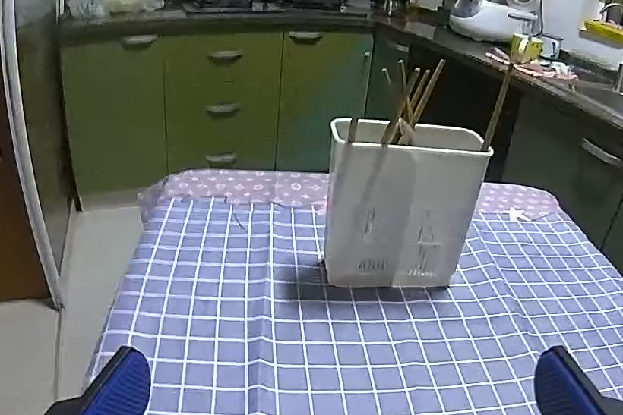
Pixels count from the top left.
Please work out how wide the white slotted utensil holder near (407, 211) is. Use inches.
My estimate is 5.6 in.
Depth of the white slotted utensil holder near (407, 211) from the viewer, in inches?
It's 17.0 in away.
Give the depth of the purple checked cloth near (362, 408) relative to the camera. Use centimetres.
Roughly 35.1 cm from the viewpoint.
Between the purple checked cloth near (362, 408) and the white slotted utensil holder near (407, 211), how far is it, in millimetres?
My estimate is 184 mm.
